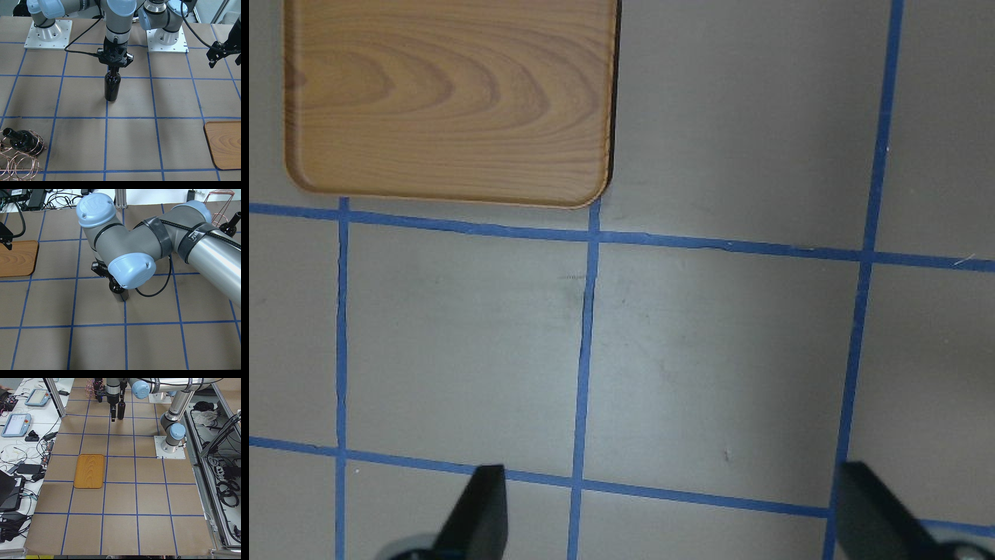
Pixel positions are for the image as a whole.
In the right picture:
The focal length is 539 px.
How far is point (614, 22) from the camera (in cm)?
46.3
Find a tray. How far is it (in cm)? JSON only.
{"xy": [448, 94], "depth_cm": 48.7}
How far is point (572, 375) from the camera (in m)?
0.51
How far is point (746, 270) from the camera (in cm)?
48.0
